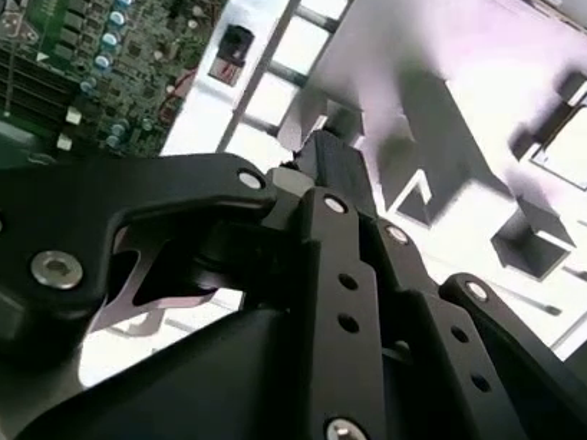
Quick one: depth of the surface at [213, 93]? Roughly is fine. 190 mm
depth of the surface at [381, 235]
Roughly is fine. 126 mm
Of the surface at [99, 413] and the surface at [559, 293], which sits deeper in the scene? the surface at [559, 293]
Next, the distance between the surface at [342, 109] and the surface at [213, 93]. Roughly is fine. 178 mm
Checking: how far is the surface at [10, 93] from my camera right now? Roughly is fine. 346 mm
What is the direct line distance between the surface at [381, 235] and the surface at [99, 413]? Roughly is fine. 77 mm
